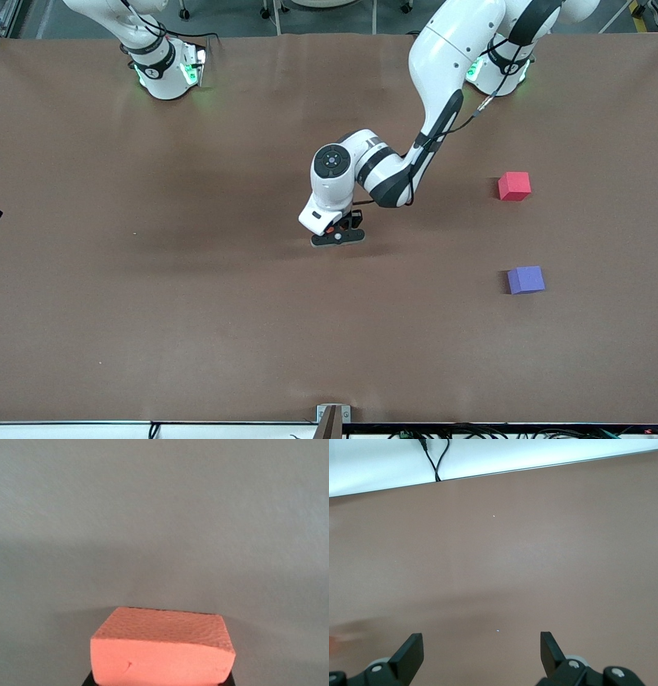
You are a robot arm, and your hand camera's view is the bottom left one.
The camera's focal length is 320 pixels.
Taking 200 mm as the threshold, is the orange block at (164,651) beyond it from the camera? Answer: No.
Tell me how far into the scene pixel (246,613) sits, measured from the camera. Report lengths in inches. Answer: 7.1 in.
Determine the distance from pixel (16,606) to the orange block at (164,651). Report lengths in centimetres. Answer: 10.6 cm.
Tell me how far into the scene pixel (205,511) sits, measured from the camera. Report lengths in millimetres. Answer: 179 mm.
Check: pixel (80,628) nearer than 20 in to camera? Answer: Yes.
